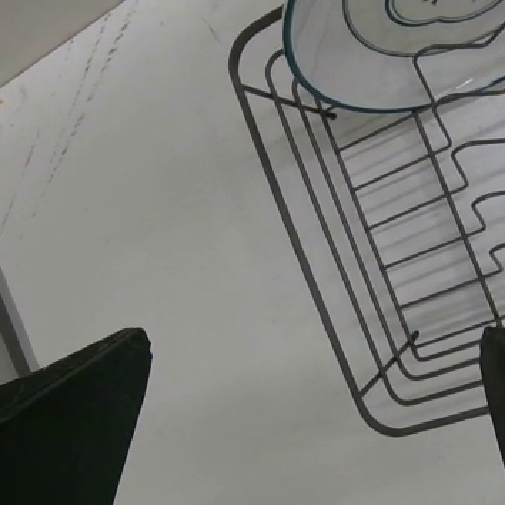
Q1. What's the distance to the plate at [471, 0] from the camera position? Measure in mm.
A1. 315 millimetres

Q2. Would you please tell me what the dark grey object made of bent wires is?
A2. It is a wire dish rack.

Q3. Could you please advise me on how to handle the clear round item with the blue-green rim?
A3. Grip it gently but securely by its rim and avoid knocking it against the wires, as it may be breakable.

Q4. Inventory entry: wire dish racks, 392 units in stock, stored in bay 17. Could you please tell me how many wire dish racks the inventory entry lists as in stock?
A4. The entry lists 392 units in stock.

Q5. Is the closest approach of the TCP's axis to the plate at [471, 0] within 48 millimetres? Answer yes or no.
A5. no

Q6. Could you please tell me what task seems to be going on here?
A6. Handling dishes at a rack

